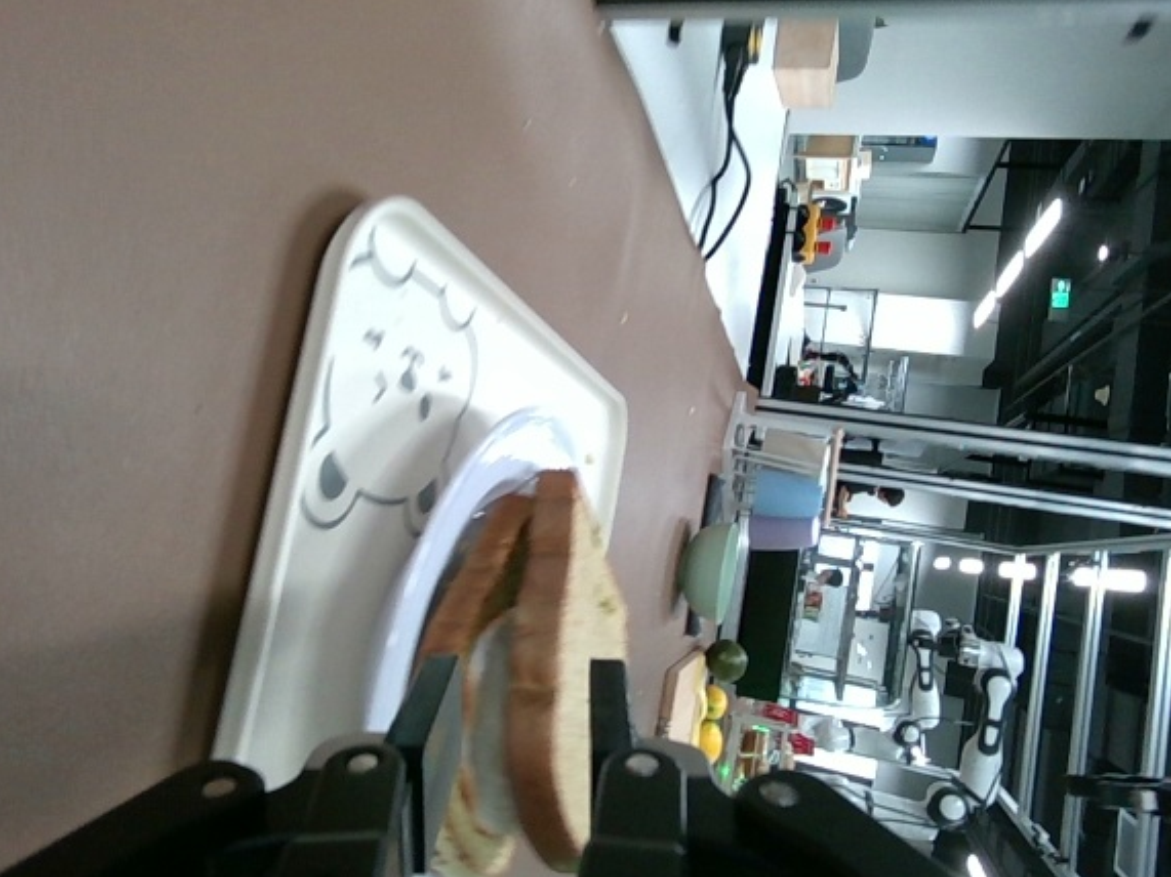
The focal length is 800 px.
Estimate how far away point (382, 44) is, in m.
0.261
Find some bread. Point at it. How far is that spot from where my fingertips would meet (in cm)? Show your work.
Where the fingertips would meet: at (524, 731), depth ≈ 16.4 cm
Bread: at (571, 615), depth ≈ 29.6 cm
Ahead = object depth − fingertip depth = 29.6 − 16.4 = 13.2 cm
Right of the fingertips ≈ 0.9 cm
Down from the fingertips ≈ 0.6 cm
Total distance = √(ahead² + right² + down²) = √(13.2² + 0.9² + 0.6²) = 13.2 cm
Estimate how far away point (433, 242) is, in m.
0.295
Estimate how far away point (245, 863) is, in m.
0.106
